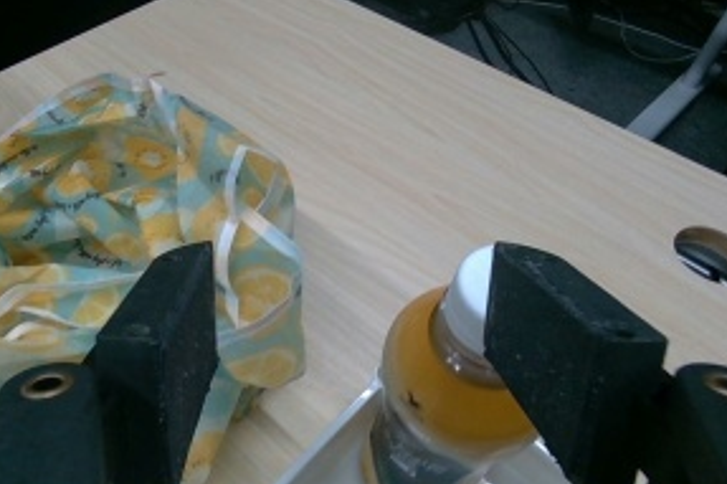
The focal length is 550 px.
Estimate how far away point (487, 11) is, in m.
1.733
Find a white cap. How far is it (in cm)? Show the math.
Location: (464, 305)
Edges: (460, 341), (470, 255)
Size in pixels = sqrt((470 - 460)**2 + (341 - 255)**2) = 87 px
Physical size ~ 2.4 cm
Depth = focal length * physical size / size in pixels = 550 * 2.4 / 87 = 15.2 cm
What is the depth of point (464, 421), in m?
0.166
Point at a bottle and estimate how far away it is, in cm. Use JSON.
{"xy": [454, 424], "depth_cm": 16.8}
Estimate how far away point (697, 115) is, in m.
1.415
